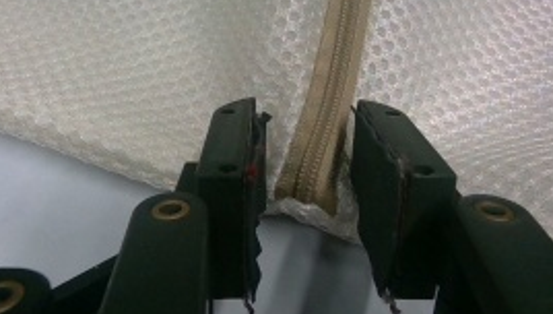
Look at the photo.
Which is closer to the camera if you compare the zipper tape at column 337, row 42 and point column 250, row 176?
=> Point column 250, row 176
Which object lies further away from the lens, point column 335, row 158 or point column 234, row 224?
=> Point column 335, row 158
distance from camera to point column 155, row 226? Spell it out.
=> Six centimetres
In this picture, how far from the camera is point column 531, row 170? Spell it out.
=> Ten centimetres
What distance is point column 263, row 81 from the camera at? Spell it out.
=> Ten centimetres
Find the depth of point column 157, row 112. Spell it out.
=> Eleven centimetres
